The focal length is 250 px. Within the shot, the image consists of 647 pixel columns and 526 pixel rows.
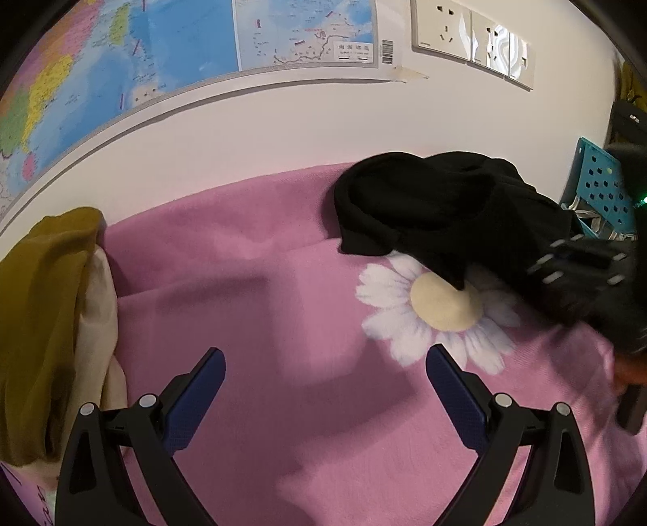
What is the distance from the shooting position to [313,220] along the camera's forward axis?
0.260 meters

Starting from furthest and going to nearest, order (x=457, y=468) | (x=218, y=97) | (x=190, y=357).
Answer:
(x=218, y=97) → (x=190, y=357) → (x=457, y=468)

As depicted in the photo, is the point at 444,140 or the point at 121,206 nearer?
the point at 121,206

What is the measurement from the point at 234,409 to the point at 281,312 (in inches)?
2.87

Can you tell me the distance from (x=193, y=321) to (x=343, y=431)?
0.415 ft

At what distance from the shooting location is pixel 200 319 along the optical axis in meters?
0.163

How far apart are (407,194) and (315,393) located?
0.169 metres

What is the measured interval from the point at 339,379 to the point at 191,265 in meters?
0.201

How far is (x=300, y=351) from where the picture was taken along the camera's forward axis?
148 millimetres

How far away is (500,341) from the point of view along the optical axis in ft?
0.454

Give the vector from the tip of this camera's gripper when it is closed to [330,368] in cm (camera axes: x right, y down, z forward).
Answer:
(0.4, 1.9, 0.9)

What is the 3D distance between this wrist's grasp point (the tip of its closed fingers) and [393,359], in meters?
0.047

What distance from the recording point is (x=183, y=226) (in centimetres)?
23.6

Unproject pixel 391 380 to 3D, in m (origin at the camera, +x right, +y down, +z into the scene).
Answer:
(0.040, 0.060, 0.132)

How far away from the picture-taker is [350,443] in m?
0.109

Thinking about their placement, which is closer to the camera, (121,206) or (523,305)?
(523,305)

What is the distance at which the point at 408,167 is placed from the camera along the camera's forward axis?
0.192 meters

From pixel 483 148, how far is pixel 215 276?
41.0cm

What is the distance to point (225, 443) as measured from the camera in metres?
0.109

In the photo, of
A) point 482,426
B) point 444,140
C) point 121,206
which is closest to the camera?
point 482,426

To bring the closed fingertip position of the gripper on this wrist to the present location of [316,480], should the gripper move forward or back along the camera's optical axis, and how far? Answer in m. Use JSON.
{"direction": "back", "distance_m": 0.035}

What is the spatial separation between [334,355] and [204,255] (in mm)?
182

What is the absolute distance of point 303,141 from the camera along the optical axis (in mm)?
240

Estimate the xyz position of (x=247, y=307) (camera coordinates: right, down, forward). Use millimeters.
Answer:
(-54, 21, 171)

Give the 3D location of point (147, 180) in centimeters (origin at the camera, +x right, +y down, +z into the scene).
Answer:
(-19.5, -10.9, 20.9)

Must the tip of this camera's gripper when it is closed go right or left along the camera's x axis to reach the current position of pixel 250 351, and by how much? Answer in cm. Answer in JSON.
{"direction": "left", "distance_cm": 4.6}

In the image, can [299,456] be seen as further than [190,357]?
No
